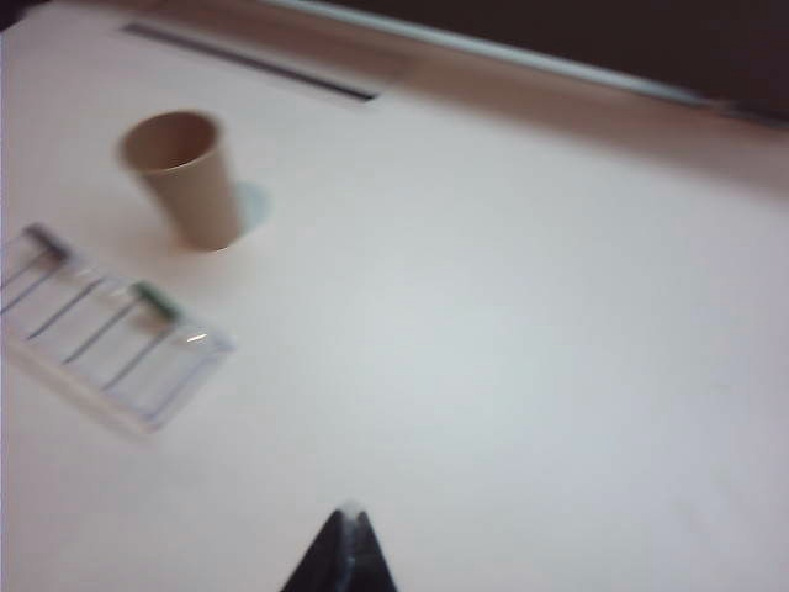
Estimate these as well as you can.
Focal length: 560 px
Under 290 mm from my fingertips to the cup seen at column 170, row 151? no
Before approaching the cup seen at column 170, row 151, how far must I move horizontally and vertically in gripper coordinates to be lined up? left by 181 mm and down by 54 mm
